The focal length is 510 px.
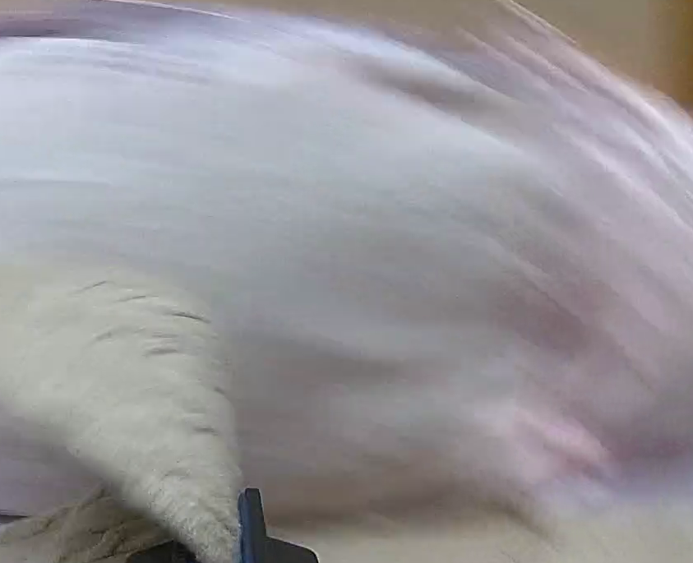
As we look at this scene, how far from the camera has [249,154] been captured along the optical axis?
0.27 m

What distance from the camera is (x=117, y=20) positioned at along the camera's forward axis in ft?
0.92

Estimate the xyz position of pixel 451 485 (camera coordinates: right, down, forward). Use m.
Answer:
(0.078, 0.135, 0.326)

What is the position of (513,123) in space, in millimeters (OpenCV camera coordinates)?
(124, -115, 341)

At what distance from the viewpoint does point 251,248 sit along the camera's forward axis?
260mm

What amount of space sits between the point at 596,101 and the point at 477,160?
0.636 ft

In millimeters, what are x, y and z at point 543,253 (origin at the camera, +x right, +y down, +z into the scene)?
(141, -25, 342)

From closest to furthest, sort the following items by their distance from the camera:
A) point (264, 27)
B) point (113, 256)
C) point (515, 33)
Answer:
point (113, 256) < point (264, 27) < point (515, 33)

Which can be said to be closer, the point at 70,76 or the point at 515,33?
the point at 70,76

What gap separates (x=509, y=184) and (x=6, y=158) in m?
0.31

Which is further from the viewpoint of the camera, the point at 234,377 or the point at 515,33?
the point at 515,33

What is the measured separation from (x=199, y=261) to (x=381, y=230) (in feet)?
0.33

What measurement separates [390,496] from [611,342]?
0.23 m

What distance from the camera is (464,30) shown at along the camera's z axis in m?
0.41

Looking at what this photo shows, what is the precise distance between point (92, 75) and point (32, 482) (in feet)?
0.81

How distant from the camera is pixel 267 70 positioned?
281 millimetres

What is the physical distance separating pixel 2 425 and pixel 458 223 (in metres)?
0.29

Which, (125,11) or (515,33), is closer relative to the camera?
(125,11)

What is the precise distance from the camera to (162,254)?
24.9 centimetres

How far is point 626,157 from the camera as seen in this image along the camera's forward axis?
393mm

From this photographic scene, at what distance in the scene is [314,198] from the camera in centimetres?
27.1

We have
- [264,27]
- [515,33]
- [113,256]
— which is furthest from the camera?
[515,33]

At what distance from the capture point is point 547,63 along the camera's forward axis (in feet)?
1.31
